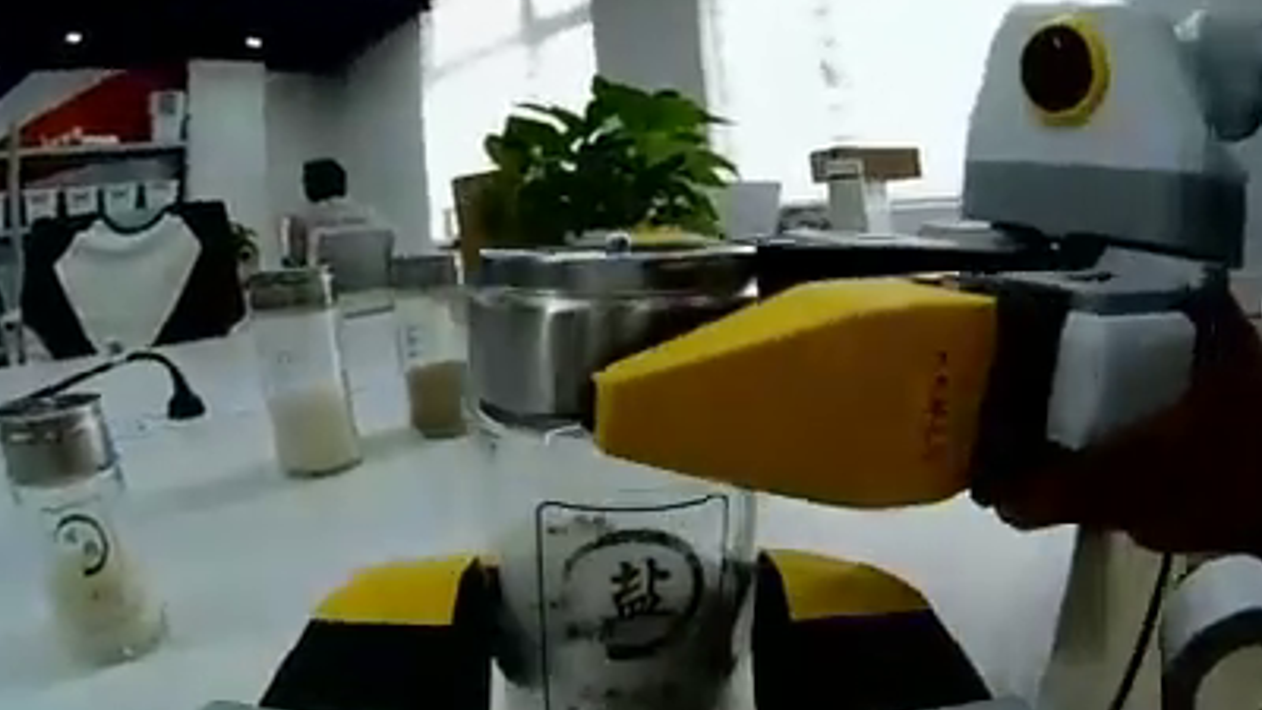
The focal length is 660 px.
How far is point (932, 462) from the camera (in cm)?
6.8
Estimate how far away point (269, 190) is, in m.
4.651
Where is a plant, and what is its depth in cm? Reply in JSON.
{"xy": [629, 162], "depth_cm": 92.4}
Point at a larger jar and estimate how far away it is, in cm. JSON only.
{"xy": [623, 563], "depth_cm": 8.3}
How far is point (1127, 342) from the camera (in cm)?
7.3
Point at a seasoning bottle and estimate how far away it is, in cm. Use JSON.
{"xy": [294, 326], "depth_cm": 33.6}
